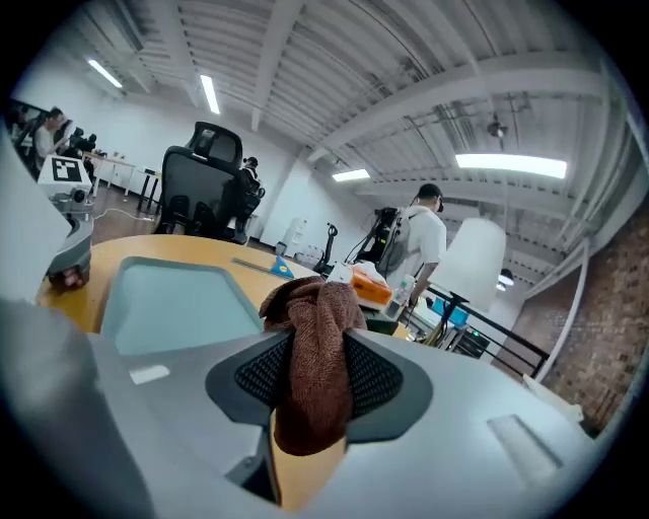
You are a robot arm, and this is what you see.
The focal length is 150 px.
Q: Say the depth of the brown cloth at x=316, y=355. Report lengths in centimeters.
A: About 8.7 cm
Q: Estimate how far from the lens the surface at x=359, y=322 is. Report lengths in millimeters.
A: About 111 mm
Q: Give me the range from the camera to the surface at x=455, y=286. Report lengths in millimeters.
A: About 258 mm
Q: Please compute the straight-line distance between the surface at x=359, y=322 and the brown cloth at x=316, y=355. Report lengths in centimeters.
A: About 4.2 cm
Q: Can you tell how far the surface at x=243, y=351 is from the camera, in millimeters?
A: About 65 mm
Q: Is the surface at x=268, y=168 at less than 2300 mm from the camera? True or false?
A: False
